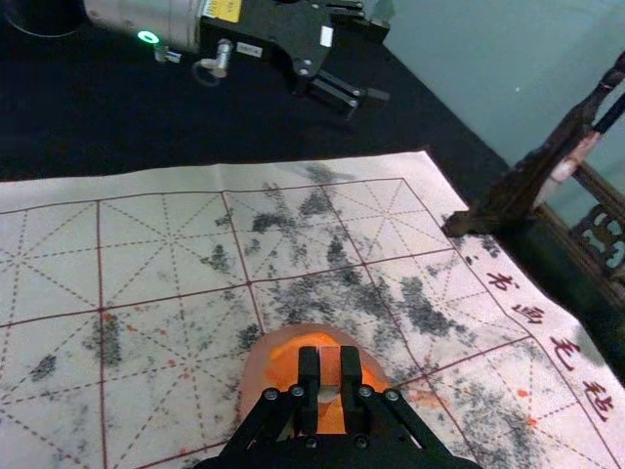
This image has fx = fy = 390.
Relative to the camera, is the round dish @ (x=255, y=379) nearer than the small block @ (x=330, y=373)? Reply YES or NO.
NO
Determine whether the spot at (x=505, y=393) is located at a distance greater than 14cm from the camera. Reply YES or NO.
YES
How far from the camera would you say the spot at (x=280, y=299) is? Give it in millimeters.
282mm
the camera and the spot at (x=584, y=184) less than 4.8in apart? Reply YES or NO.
NO
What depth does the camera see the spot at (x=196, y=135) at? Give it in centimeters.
39.2cm
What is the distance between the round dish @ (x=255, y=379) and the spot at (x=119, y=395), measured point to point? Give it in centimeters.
7.7cm
